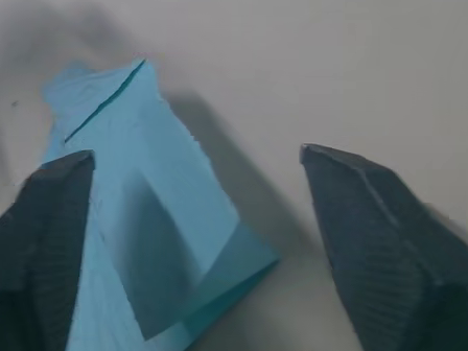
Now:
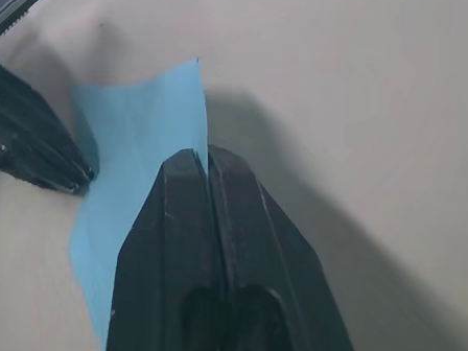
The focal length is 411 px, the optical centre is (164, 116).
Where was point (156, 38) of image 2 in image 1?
[137, 26]
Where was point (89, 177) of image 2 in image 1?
moved
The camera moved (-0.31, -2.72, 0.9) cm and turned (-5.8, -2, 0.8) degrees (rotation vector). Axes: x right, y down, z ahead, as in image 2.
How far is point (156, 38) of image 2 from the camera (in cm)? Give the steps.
Same point in image 1: (137, 26)
Lens distortion: small
Without the rotation = (137, 26) rotated by (5.8, 2, -0.8) degrees = (149, -18)
Shift in y = -18 - 38 = -56 px
Pixels from centre = -18 - 116 = -134 px
Depth = (focal length * move down - pixels from centre * move ahead) / shift = (411 * (-2.72) - (-134) * 0.9) / (-56) = (-1117.92 - (-120.6)) / (-56) = -997.32 / (-56) = 17.8 cm
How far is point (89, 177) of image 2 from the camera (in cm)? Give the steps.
Same point in image 1: it moved, so can't triangulate
Estimated depth ~ 15.1 cm
